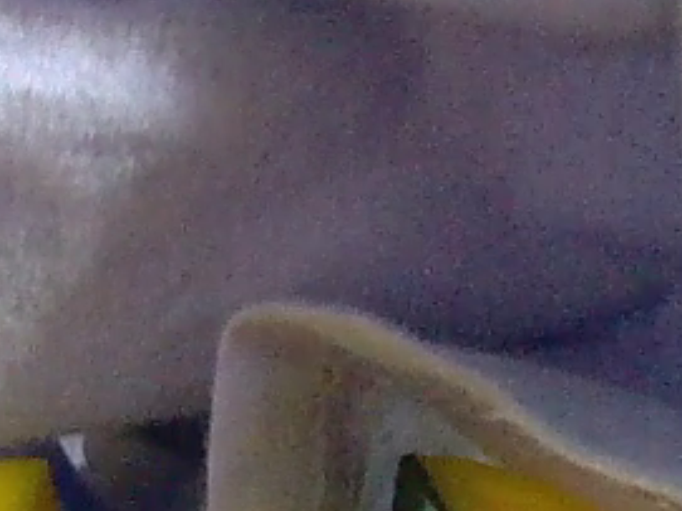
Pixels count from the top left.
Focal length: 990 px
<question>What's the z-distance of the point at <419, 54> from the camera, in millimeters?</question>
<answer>89 mm.</answer>
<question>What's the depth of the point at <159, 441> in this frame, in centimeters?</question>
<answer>9.8 cm.</answer>
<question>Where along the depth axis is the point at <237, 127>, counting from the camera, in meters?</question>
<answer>0.086 m.</answer>
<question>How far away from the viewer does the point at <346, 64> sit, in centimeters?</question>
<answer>8.8 cm.</answer>
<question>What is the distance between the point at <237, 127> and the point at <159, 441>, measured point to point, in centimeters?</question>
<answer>3.3 cm.</answer>
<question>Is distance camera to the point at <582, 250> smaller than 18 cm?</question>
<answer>Yes.</answer>
